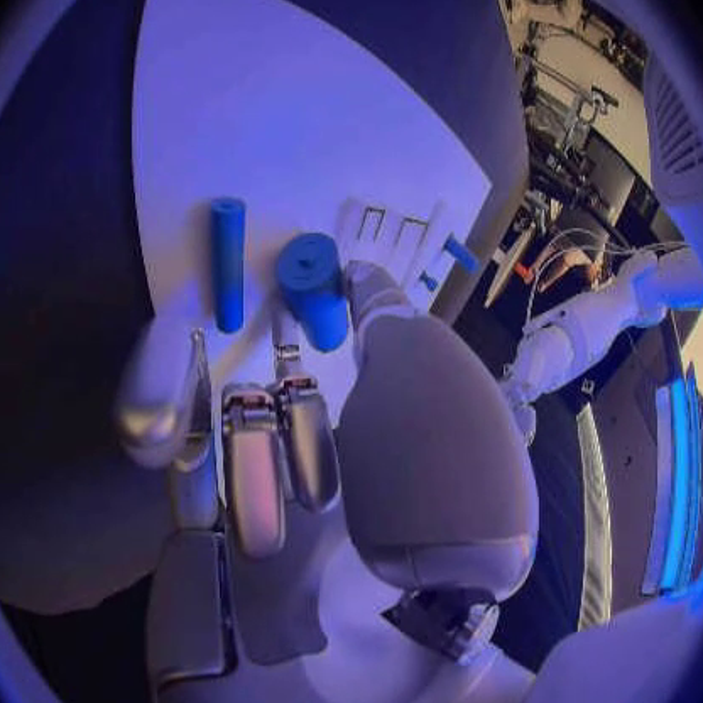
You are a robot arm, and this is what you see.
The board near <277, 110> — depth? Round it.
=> around 0.07 m
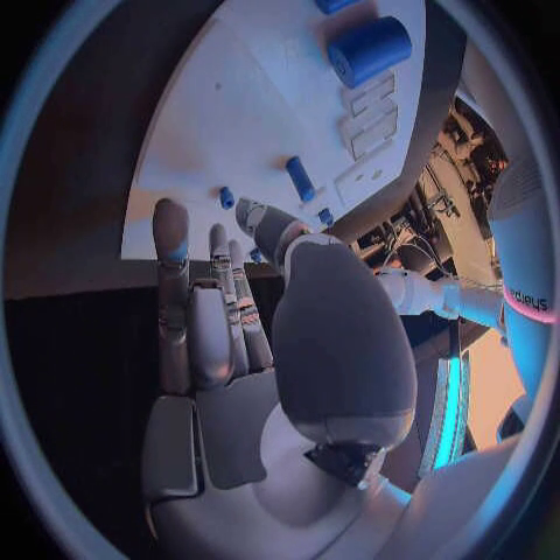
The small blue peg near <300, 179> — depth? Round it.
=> around 0.14 m
